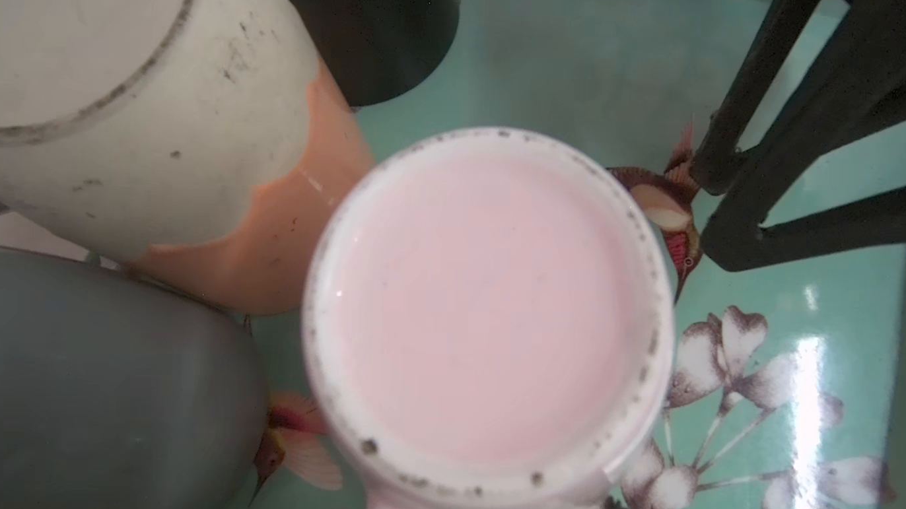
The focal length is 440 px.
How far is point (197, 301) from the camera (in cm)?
14.4
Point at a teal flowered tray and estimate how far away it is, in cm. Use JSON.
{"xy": [800, 486], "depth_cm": 14.6}
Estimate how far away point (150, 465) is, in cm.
11.7
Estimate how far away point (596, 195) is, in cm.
7.6
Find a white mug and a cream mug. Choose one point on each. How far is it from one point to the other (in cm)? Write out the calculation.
White mug: pixel (457, 172), depth ≈ 8.0 cm
Cream mug: pixel (127, 82), depth ≈ 9.0 cm
Difference in the image plane ≈ 7.1 cm
Depth difference = 9.0 - 8.0 = 1.0 cm
Total distance = sqrt(difference in the image plane^2 + depth difference^2) = sqrt(7.1^2 + 1.0^2) = 7.2 cm
